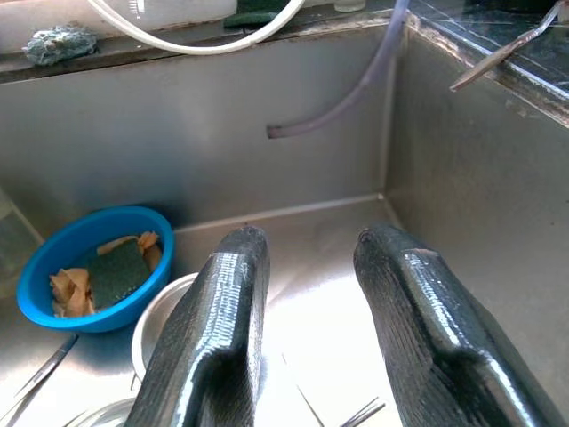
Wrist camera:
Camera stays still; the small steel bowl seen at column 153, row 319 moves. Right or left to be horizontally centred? Right.
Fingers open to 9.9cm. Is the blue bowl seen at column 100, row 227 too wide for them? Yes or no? Yes.
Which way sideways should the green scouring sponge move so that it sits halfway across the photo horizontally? Right.
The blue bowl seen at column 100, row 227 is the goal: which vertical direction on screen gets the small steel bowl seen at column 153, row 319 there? Up.
